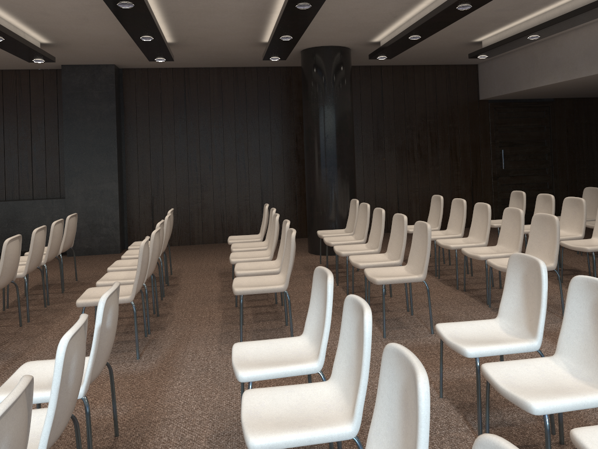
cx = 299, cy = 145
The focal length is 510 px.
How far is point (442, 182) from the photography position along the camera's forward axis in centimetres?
980

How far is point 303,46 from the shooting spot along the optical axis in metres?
7.70

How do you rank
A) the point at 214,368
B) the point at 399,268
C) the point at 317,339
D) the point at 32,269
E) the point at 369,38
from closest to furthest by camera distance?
the point at 317,339 → the point at 214,368 → the point at 399,268 → the point at 32,269 → the point at 369,38

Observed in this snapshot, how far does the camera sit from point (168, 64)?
8.72 metres

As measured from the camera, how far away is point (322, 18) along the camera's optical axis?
6136 mm

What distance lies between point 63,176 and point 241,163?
9.95 ft

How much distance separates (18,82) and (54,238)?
4192mm

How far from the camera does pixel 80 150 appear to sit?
8452mm

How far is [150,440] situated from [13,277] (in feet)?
8.69

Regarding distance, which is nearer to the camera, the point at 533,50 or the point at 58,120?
the point at 533,50

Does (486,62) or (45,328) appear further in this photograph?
(486,62)

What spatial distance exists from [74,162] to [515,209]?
6.72 m

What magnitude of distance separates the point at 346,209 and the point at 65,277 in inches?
158

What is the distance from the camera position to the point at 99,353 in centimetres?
249

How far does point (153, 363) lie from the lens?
3.86m

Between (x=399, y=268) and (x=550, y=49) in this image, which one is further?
(x=550, y=49)

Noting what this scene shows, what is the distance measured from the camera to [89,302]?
155 inches

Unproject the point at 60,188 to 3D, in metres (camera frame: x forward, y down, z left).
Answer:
(8.76, 0.74, 4.08)

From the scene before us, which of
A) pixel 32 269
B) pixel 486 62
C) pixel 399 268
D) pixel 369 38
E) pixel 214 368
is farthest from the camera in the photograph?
pixel 486 62

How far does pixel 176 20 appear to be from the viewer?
19.7ft

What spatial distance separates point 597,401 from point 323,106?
587 cm

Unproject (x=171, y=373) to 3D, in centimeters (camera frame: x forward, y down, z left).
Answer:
(367, 164, 92)

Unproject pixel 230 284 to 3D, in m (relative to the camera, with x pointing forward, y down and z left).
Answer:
(6.18, 1.68, 0.82)
